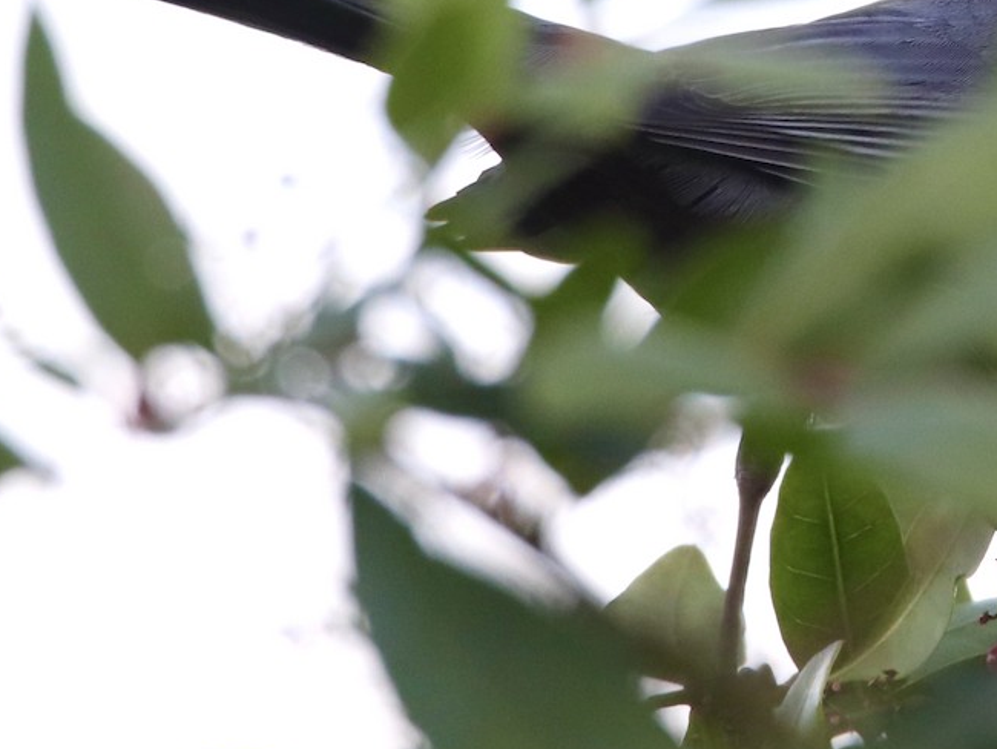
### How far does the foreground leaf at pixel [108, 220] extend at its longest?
About 4.2 centimetres.

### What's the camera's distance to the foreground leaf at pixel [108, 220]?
About 41.3 centimetres.

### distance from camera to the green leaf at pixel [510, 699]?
About 39.9 centimetres.

